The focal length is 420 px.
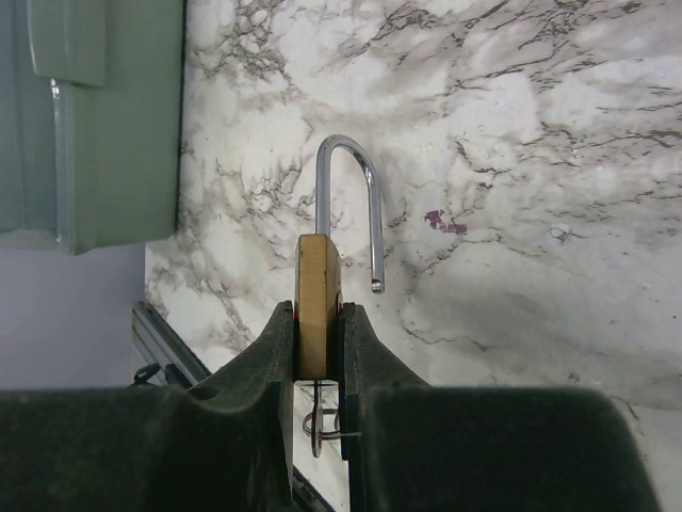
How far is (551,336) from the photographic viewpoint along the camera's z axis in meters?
0.165

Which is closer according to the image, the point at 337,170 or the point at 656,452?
the point at 656,452

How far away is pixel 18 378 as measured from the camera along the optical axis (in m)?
0.610

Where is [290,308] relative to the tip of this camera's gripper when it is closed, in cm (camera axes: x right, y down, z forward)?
(-1.2, -0.3, -1.0)

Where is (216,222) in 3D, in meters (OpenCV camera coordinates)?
(-0.125, -0.036, 0.410)

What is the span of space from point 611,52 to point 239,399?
0.164m

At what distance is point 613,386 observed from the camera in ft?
0.488

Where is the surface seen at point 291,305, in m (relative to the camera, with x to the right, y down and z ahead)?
(-0.018, 0.016, 0.142)

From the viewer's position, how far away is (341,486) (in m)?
0.278

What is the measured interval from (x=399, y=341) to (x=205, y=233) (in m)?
0.278

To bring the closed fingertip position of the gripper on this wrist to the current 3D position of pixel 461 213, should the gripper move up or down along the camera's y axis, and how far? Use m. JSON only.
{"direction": "up", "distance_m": 0.040}

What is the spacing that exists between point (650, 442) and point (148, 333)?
0.623m

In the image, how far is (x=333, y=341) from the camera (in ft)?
0.414

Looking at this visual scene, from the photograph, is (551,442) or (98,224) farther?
(98,224)

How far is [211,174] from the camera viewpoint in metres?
0.413

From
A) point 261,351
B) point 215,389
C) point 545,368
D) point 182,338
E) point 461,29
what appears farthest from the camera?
point 182,338

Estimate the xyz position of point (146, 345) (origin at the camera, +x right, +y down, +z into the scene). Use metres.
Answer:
(-0.298, 0.130, 0.627)

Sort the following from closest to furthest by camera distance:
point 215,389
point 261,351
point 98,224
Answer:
point 215,389 → point 261,351 → point 98,224

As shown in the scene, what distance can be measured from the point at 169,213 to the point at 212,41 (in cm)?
19.6

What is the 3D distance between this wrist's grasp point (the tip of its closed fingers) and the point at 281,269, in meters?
0.177

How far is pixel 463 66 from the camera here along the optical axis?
190mm

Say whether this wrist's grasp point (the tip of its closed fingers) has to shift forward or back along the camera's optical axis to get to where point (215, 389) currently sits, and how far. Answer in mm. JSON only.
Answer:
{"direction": "back", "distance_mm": 74}

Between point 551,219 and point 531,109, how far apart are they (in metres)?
0.045

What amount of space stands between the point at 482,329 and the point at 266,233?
0.199 metres

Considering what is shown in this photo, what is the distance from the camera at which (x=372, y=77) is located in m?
0.235

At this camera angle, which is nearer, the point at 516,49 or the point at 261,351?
the point at 261,351

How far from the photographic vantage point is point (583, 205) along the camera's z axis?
0.154m
